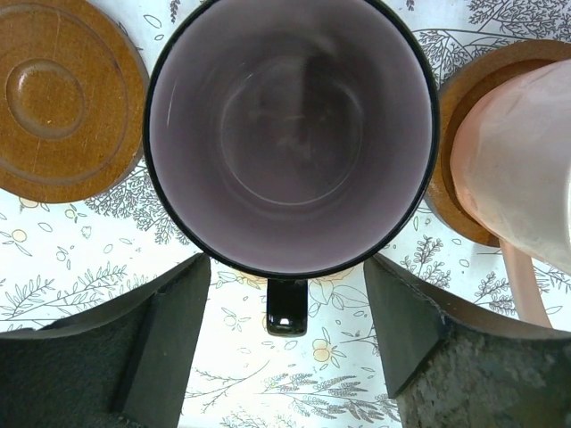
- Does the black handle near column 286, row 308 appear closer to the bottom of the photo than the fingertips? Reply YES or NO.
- YES
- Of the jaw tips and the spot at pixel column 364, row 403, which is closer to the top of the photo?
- the jaw tips
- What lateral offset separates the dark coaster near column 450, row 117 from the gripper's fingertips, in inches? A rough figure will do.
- right: 3 in
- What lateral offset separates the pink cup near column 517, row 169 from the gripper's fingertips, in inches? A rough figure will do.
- right: 3 in
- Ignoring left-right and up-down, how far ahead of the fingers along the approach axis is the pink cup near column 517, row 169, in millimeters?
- 12 mm
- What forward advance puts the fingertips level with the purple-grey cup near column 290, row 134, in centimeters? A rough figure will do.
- 7 cm
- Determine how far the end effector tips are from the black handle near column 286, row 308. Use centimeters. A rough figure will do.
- 3 cm
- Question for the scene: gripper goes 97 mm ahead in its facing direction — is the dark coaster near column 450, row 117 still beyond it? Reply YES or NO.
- NO
